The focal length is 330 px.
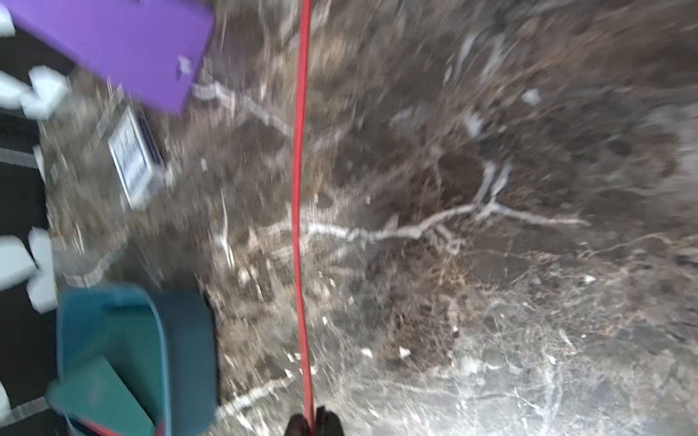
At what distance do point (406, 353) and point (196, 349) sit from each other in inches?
7.65

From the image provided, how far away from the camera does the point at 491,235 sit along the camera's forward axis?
211 mm

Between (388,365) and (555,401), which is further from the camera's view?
(388,365)

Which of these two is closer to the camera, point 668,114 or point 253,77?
point 668,114

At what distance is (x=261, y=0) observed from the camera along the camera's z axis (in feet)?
1.009

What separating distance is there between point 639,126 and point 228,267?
0.306 metres

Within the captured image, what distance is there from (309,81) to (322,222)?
11.0 cm

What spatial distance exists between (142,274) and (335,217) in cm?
29.6

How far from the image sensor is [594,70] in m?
0.192

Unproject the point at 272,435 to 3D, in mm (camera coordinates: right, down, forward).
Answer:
(-70, 184, 286)

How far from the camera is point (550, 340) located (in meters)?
0.195

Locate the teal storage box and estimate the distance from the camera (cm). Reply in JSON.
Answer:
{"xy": [193, 341], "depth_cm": 29.2}

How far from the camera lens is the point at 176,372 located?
268 millimetres

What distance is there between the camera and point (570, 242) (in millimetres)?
193

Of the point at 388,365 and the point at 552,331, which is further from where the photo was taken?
the point at 388,365

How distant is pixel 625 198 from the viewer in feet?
0.602

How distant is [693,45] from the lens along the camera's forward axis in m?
0.176

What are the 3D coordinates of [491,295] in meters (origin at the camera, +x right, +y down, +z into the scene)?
(0.084, 0.044, 0.209)
